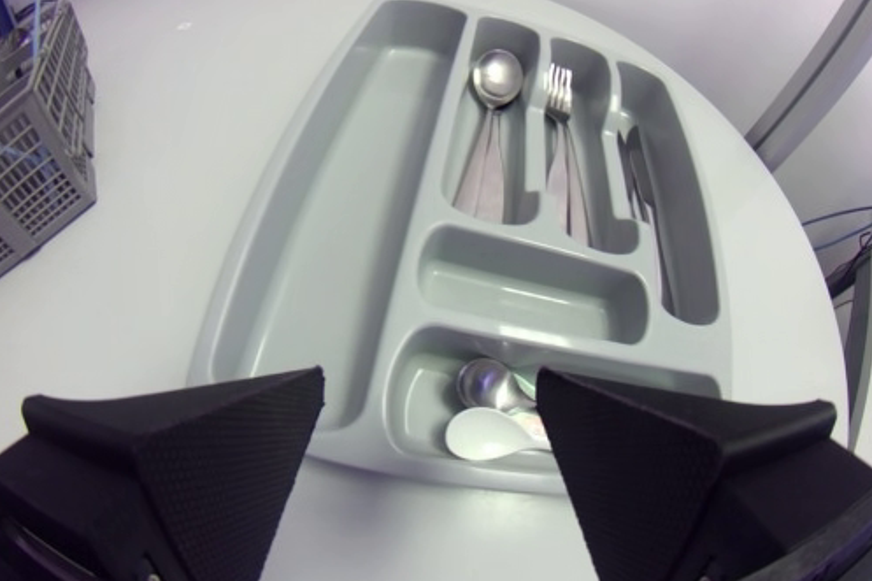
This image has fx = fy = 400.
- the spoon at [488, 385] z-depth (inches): 7
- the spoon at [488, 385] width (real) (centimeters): 2
